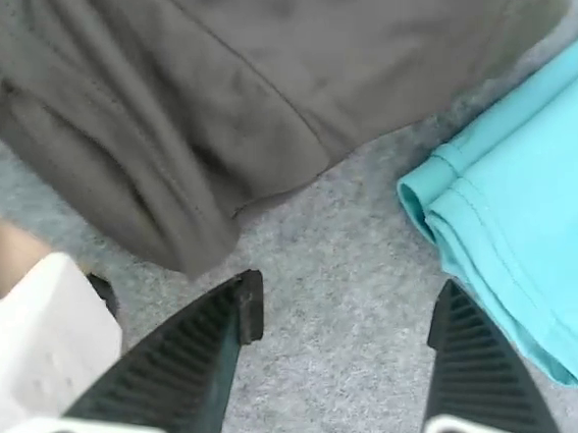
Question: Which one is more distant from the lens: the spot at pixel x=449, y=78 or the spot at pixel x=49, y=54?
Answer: spot at pixel x=449, y=78

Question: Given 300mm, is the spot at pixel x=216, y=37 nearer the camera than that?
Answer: yes

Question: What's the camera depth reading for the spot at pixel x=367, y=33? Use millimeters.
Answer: 187

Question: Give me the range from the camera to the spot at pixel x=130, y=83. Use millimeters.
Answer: 171

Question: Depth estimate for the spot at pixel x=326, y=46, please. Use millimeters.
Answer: 184

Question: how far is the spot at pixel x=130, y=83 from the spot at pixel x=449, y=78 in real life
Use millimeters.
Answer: 134

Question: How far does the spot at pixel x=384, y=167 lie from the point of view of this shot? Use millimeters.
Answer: 209

